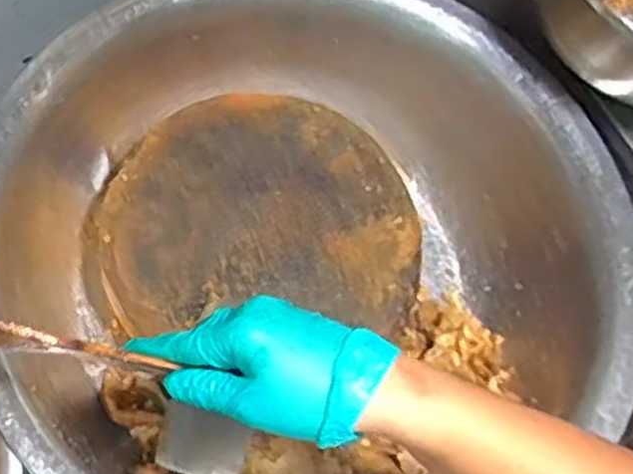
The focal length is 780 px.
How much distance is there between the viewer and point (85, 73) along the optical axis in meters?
0.708

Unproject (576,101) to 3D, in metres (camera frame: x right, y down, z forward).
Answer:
(0.221, -0.119, 0.750)

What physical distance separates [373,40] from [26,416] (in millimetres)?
486

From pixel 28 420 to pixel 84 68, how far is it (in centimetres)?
33.0

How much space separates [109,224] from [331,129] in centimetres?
24.2

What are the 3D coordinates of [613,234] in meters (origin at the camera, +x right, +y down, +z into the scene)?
(0.239, -0.001, 0.713)

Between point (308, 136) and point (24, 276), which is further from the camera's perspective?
point (308, 136)

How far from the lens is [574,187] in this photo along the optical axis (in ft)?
2.444

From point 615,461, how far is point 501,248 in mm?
356

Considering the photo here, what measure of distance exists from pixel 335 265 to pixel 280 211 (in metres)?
0.074

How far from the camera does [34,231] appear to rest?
70.8 cm

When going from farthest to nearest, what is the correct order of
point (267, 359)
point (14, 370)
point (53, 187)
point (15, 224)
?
point (53, 187)
point (15, 224)
point (14, 370)
point (267, 359)

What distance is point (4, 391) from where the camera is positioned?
56.7 cm

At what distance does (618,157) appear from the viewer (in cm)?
73.7

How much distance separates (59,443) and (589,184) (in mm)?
498

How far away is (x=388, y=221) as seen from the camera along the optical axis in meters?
0.767

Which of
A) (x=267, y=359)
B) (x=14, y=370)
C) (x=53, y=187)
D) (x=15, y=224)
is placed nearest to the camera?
(x=267, y=359)

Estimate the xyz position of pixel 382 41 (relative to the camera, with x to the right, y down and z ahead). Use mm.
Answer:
(59, -191, 791)

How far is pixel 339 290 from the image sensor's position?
736mm

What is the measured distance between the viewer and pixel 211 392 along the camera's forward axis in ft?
1.506

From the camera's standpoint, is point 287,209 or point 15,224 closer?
point 15,224

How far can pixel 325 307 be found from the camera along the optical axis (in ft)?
2.388

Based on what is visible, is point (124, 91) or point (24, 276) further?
point (124, 91)
